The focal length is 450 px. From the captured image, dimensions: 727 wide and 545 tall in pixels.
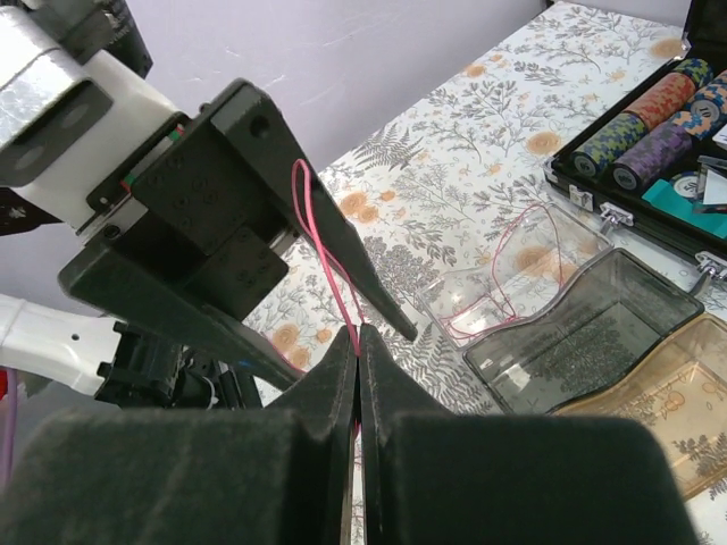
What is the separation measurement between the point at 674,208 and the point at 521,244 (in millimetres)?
141

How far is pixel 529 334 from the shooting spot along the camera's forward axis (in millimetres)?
414

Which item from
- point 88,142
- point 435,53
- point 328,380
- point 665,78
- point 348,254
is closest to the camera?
point 328,380

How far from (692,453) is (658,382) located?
0.181 ft

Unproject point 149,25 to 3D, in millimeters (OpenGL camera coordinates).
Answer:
(-272, 320, -560)

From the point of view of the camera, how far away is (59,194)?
0.525 feet

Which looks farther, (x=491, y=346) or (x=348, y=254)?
(x=491, y=346)

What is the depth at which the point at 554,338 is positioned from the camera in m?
0.41

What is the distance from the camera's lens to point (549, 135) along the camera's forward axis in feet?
1.84

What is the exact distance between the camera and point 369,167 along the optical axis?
2.228ft

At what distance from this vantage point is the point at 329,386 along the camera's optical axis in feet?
0.30

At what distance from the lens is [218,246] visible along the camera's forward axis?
19.0cm

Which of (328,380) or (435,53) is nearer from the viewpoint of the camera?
(328,380)

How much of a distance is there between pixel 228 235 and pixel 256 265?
24mm

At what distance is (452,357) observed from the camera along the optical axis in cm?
44.4

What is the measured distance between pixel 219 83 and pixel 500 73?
419 mm

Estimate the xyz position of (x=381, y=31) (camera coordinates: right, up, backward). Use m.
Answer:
(0.027, 0.384, -0.691)

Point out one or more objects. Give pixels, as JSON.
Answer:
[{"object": "clear tray", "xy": [512, 266]}]
